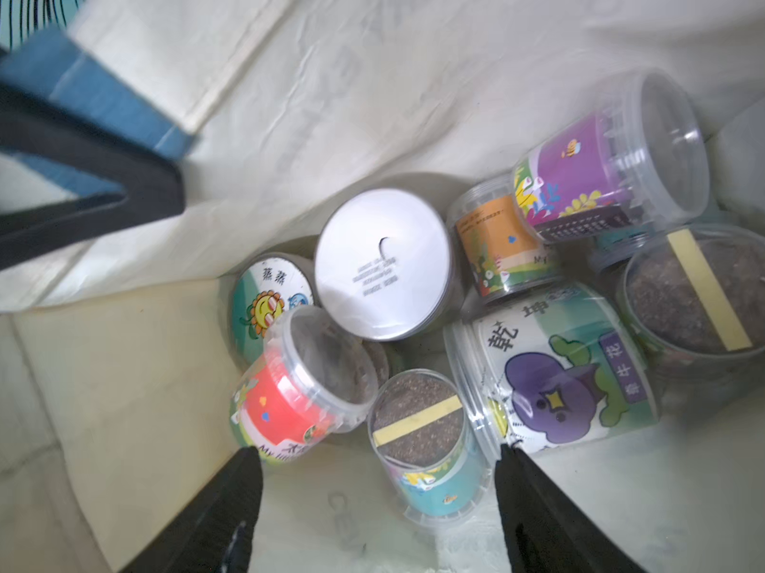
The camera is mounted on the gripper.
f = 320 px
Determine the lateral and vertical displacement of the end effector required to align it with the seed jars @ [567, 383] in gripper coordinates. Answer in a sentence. In the gripper frame, pointing the fingers straight at the seed jars @ [567, 383] calls for a shift of 9.5cm to the right and 2.5cm down.
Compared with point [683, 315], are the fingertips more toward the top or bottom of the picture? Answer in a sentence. The fingertips are nearer the bottom of the picture than point [683, 315].
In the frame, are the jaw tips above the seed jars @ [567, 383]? No.
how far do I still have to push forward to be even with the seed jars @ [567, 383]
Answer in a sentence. The approach-axis offset between the TCP and the seed jars @ [567, 383] is 6.1cm.
